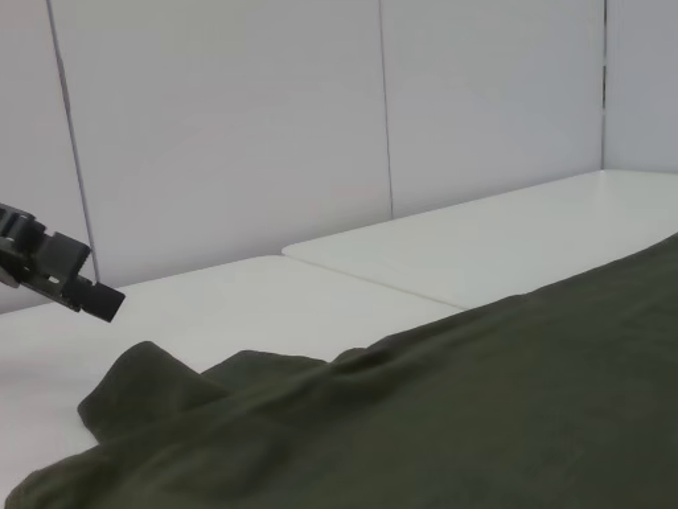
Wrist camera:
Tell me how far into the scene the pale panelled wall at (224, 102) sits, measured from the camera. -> Estimated at 86.2 centimetres.
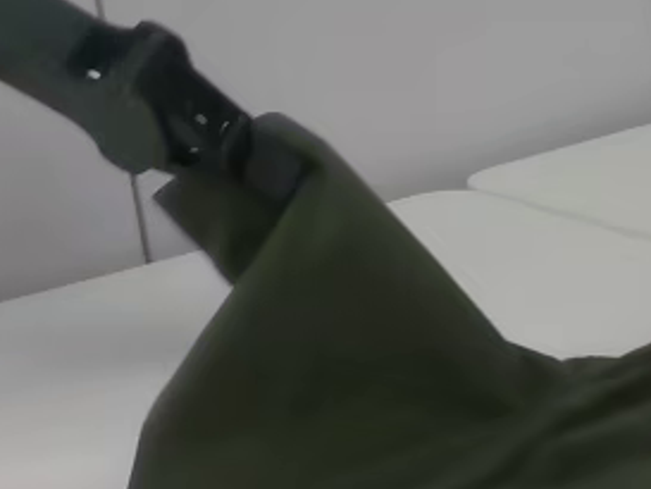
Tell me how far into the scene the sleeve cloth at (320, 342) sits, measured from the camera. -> Estimated at 52.1 centimetres.
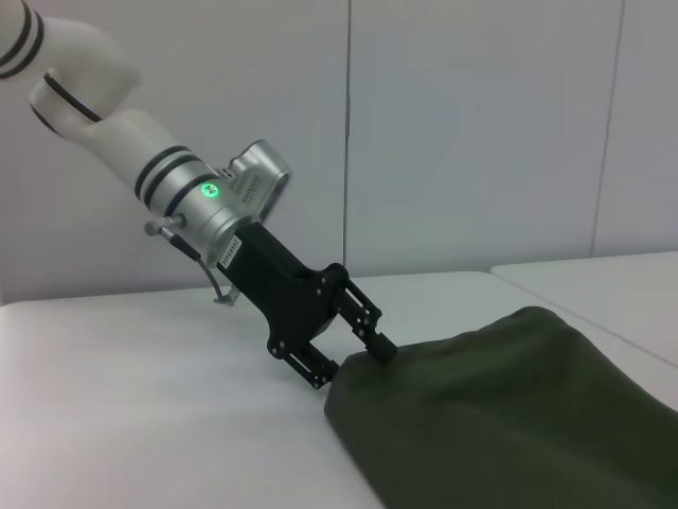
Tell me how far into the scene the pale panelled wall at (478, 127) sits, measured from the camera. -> Estimated at 84.4 centimetres.
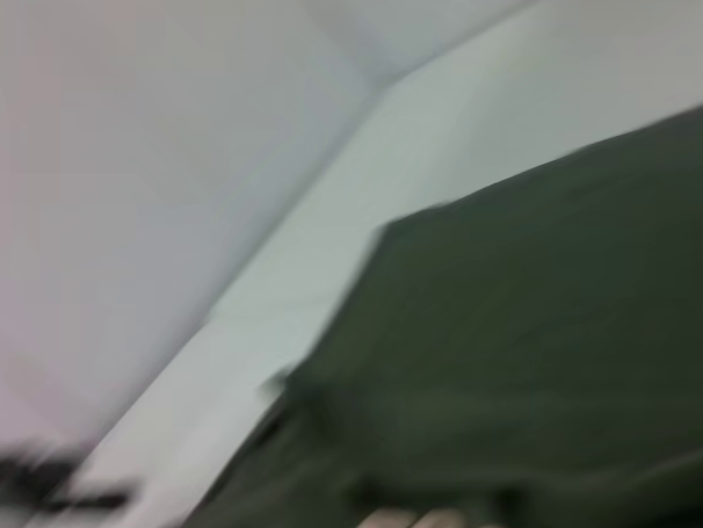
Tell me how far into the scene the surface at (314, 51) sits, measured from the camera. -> Estimated at 113.1 centimetres.
